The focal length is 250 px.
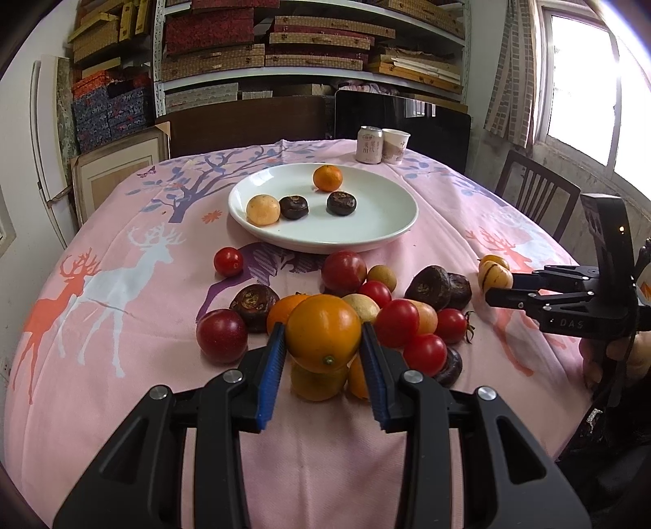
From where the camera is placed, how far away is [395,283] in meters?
0.227

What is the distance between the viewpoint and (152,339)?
0.564 feet

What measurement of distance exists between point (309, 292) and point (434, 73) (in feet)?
5.487

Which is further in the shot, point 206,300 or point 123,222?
point 123,222

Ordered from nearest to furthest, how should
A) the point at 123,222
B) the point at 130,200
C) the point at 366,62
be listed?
the point at 123,222 < the point at 130,200 < the point at 366,62

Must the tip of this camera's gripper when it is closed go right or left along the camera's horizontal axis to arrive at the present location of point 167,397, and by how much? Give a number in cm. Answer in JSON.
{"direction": "left", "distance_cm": 4.9}

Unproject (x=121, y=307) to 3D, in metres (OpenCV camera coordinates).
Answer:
(-0.202, 0.039, 0.191)

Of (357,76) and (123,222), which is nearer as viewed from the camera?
(123,222)

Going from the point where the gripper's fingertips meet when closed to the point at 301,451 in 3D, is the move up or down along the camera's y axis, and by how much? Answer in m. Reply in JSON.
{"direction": "down", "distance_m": 0.077}

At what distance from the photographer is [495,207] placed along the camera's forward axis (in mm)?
414

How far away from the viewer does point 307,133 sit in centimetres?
119.8

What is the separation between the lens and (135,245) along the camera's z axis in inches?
10.66

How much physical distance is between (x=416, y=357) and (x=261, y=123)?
51.25 inches

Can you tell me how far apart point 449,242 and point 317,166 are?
0.859 feet

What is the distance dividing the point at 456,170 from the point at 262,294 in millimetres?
1717

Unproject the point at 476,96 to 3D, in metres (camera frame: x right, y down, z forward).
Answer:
(1.080, -1.204, 1.189)

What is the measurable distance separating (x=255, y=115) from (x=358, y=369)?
1.301m

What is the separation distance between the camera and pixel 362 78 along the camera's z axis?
1110mm

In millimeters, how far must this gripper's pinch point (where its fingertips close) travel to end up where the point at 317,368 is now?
29

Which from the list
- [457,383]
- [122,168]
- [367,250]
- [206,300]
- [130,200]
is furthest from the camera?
[122,168]

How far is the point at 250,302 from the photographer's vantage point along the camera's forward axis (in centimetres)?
19.3

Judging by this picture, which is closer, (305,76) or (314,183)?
(314,183)

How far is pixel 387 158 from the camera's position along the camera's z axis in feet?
1.908

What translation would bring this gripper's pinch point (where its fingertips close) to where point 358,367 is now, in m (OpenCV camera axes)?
(0.022, 0.025, 0.011)

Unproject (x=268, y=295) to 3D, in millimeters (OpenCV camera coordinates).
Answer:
(-43, 22, 198)

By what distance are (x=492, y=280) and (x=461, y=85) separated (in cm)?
178.3

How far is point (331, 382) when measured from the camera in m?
0.140
